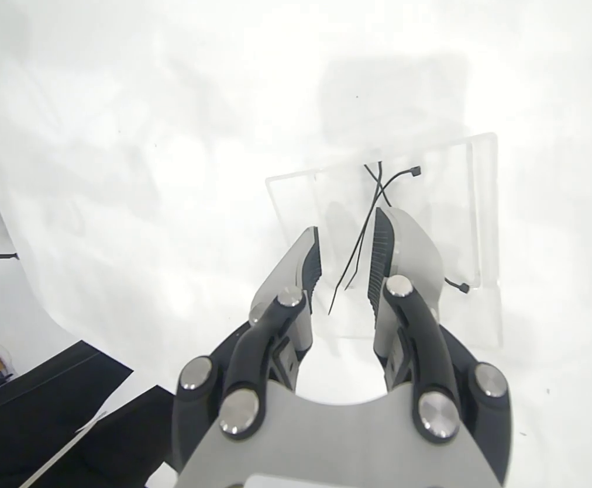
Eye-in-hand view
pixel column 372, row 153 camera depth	13.1 cm
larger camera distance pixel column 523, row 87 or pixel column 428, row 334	Pixel column 523, row 87
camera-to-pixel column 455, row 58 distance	9.7 cm
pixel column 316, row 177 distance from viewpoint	15.3 cm
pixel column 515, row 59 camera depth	8.7 cm
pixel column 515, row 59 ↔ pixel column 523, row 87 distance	1.2 cm
